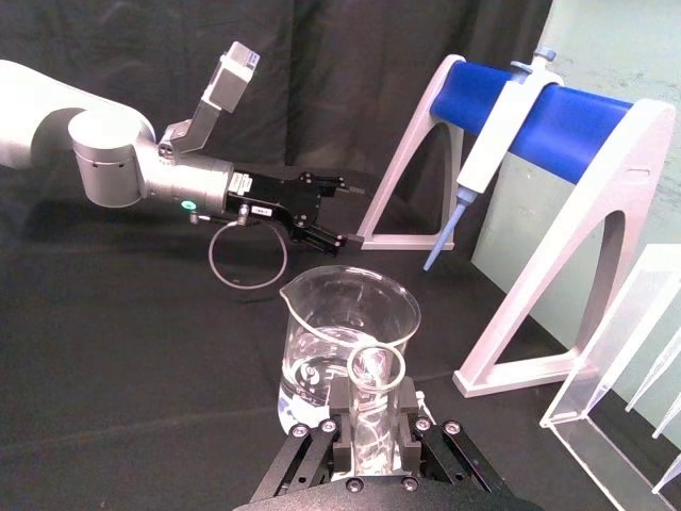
- the spot at 292,235 observed depth (metres): 0.44
- farther object (the spot at 226,367 | the spot at 660,51): spot at 660,51
- true distance the spot at 660,51 to the spot at 226,367 (metres): 0.79
- sensor-to-spot at 419,489 distance (metres): 0.10
- camera depth of the spot at 328,163 (metres): 0.94
- depth to the spot at 404,179 (metres): 0.97
